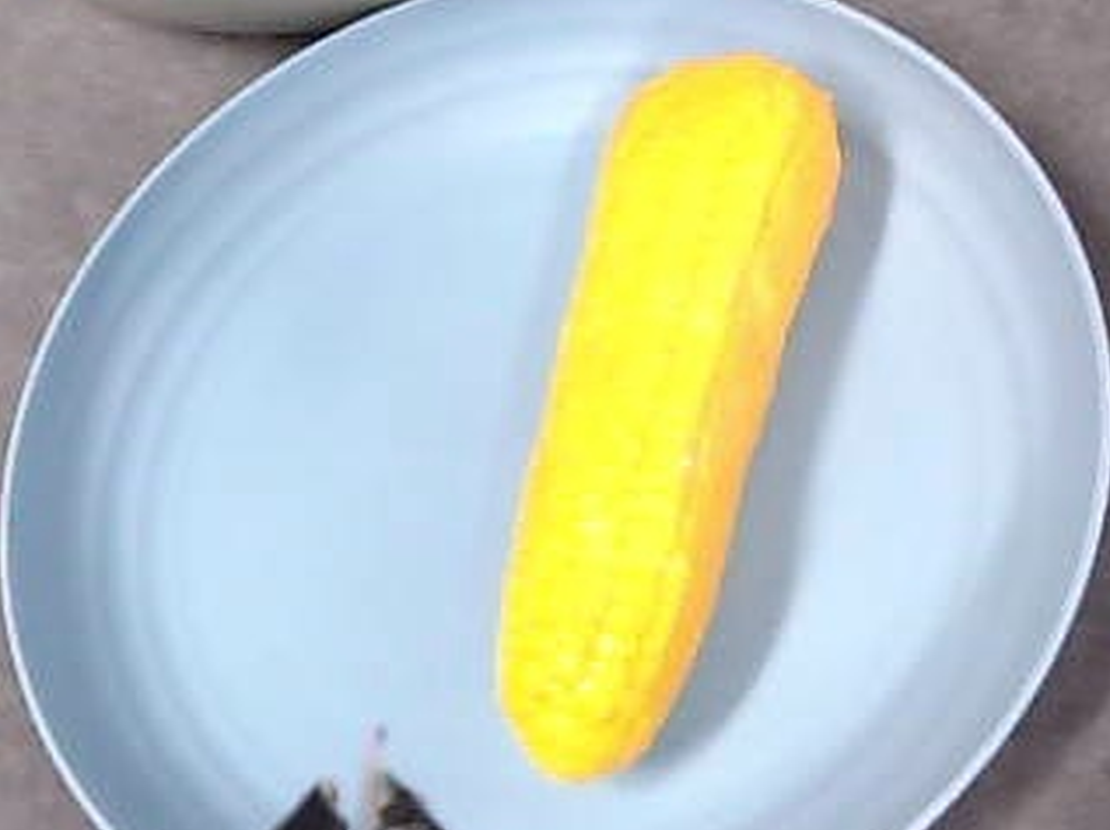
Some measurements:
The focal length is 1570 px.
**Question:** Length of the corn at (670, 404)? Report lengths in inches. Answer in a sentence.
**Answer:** Judging from the image, the corn at (670, 404) is about 5.1 inches long.

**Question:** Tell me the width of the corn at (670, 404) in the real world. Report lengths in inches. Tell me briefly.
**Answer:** The corn at (670, 404) has a width of 1.4 inches.

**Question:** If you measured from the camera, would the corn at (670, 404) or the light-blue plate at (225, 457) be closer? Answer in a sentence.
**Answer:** Looking at the corn at (670, 404) and the light-blue plate at (225, 457), the camera sits closer to the corn.

